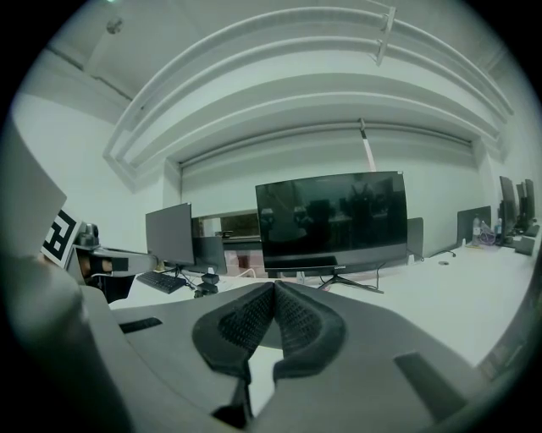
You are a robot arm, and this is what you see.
Where along the depth axis is the point at (209, 269), counting from the camera? Answer in centimeters. Round it. 75
Where along the depth axis is the point at (312, 155), counting from the camera? Answer in centimeters. Round it. 90
Where along the depth axis is the point at (179, 239), counting from the camera? Answer in centimeters. Round it. 69
Where along the depth axis is the point at (209, 253), counting from the camera? Answer in centimeters. Round it. 75
Where along the depth axis is the point at (258, 188), counting from the camera? Answer in centimeters. Round it. 52
Where along the depth axis is the point at (183, 178), counting from the camera? Answer in centimeters. Round it. 123
Not the pixel distance, the real one: how far is the point at (161, 166) from the point at (209, 253)? Answer in centimeters. Round it. 114
Give the depth of the point at (161, 166) relative to the camera. Answer in centimeters. Round it. 106
